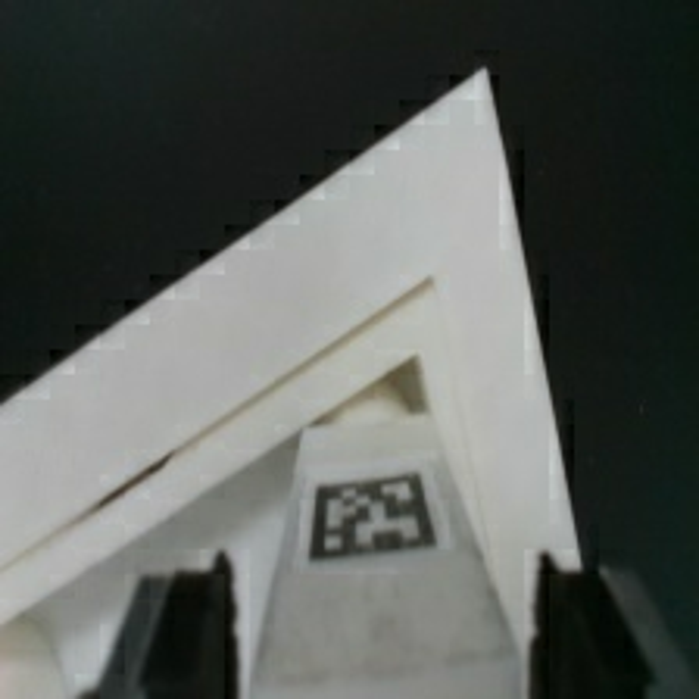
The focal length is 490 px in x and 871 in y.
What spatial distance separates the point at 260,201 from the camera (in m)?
0.138

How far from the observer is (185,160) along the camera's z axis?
0.137 metres

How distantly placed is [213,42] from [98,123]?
0.113ft

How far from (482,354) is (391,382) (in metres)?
0.022

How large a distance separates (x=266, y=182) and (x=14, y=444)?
71mm

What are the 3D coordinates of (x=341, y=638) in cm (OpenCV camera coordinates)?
(-0.2, 2.2, 6.4)

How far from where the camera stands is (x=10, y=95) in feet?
0.444

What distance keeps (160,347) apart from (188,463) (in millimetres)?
17

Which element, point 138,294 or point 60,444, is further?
point 138,294

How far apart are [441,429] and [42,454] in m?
0.094

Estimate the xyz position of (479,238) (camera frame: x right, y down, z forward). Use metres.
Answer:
(0.028, -0.013, 0.112)

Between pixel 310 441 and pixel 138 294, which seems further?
pixel 138 294

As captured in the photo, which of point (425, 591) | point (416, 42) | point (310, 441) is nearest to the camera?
point (425, 591)

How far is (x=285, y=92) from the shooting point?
13.5 cm

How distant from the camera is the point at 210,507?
14.5 cm

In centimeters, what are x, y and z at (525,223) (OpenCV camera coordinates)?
(4.8, -1.9, 13.9)

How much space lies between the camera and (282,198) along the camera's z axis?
0.453ft

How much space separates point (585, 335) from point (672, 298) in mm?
25

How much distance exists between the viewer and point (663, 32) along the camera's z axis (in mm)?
134

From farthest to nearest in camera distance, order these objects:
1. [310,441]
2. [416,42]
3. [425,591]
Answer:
[416,42] > [310,441] > [425,591]

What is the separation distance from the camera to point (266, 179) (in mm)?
138

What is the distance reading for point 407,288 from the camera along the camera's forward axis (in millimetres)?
113
